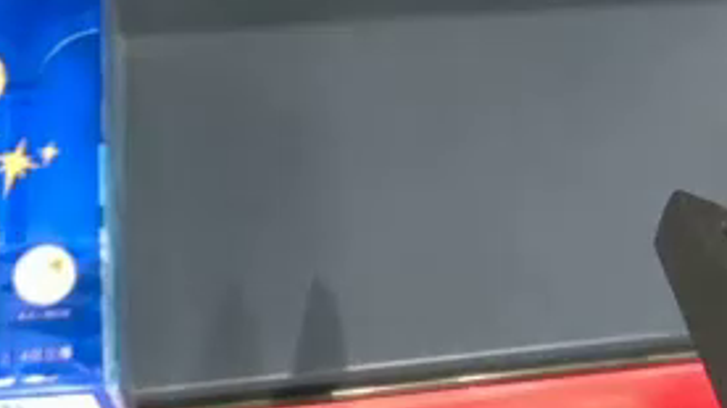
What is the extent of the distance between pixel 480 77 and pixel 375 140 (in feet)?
0.168

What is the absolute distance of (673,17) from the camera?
14.67 inches

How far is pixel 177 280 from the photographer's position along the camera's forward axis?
293 millimetres

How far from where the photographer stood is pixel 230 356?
28.2cm

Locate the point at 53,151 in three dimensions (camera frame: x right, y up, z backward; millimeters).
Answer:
(-91, 15, -249)

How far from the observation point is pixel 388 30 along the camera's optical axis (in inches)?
13.89

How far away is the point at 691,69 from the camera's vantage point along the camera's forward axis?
0.361 m

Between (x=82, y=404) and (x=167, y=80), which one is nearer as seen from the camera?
(x=82, y=404)

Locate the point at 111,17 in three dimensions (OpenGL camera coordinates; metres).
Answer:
(-0.086, 0.063, -0.293)

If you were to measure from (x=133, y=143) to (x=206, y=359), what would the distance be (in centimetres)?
8.7

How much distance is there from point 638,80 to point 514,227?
0.085 meters

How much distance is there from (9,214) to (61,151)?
0.025 meters

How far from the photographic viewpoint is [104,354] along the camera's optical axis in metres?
0.225

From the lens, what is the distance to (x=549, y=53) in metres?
0.356

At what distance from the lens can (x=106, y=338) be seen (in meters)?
0.228

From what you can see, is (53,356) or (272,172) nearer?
(53,356)

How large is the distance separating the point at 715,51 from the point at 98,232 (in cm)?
25.6

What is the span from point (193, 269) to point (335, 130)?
0.250 feet

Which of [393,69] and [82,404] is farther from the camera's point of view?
[393,69]

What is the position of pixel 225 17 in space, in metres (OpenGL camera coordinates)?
(-0.056, 0.073, -0.347)

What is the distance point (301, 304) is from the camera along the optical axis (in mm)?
294
